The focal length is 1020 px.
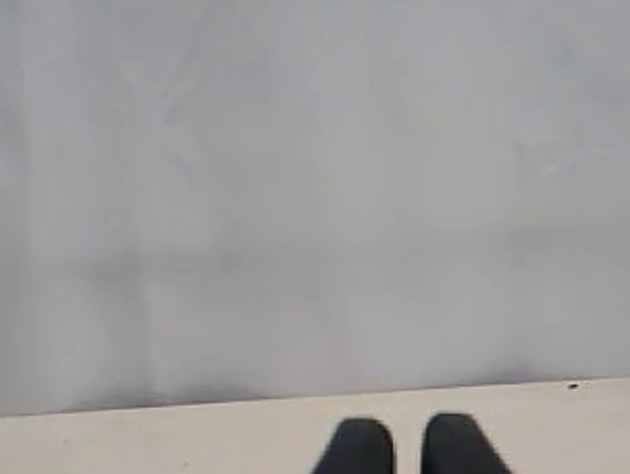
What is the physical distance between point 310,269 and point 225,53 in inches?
6.27

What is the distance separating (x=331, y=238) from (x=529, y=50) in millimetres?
182

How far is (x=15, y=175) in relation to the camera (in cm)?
69.5

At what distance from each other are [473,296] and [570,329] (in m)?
0.076

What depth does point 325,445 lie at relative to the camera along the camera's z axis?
0.674 m

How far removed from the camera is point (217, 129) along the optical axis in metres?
0.681

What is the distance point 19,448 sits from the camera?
712 millimetres

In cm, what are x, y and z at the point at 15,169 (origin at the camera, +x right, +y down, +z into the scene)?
(-19.7, -4.5, 69.4)

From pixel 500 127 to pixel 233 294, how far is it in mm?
217

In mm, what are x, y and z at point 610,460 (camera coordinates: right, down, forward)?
(183, 138, 625)

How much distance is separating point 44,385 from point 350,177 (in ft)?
0.883

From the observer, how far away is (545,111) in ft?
2.207

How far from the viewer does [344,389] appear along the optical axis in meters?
0.746

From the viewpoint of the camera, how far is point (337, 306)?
72.4 cm

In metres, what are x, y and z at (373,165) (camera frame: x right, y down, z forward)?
(0.039, -0.048, 0.687)

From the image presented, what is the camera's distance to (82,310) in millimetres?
729

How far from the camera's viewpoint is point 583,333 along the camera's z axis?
0.728m

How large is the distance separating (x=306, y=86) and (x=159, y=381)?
242mm
